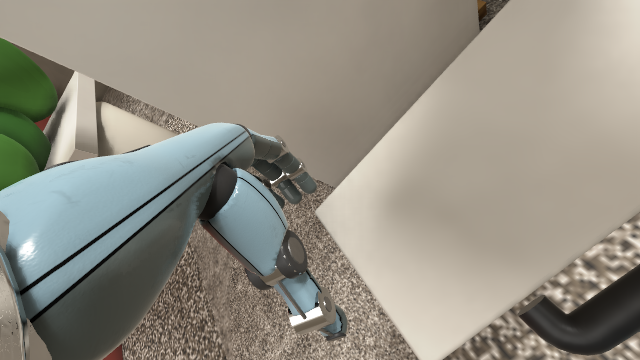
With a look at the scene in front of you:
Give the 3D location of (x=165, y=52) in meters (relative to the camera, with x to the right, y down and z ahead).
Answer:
(-0.144, -0.119, 0.237)

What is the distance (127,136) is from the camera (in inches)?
27.32

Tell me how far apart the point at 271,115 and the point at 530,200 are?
30.8cm

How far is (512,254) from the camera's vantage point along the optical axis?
0.085m

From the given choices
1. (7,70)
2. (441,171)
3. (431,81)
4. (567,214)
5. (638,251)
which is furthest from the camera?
(7,70)

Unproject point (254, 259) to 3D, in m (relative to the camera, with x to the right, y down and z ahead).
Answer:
(-0.028, 0.035, 0.110)

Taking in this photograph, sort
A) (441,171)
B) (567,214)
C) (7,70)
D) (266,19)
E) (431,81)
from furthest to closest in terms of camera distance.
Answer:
1. (7,70)
2. (431,81)
3. (266,19)
4. (441,171)
5. (567,214)

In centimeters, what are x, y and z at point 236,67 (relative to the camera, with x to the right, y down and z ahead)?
(-9.2, -12.4, 28.0)

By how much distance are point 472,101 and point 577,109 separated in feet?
0.104

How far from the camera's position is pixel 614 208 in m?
0.075

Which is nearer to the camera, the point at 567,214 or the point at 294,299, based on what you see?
the point at 567,214

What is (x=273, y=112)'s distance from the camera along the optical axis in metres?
0.344

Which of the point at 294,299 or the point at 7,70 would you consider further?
the point at 7,70

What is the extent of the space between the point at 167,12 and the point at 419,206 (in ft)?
0.850

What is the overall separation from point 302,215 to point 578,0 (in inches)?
21.95

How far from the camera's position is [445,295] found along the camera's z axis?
0.304 ft

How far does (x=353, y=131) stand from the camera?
0.461 metres

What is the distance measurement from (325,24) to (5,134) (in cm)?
76.3

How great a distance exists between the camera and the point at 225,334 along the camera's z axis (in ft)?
2.143

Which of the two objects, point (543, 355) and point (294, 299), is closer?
point (294, 299)

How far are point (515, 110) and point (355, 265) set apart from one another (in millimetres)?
88

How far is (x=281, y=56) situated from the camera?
0.299 meters

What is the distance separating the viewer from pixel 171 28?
8.98 inches
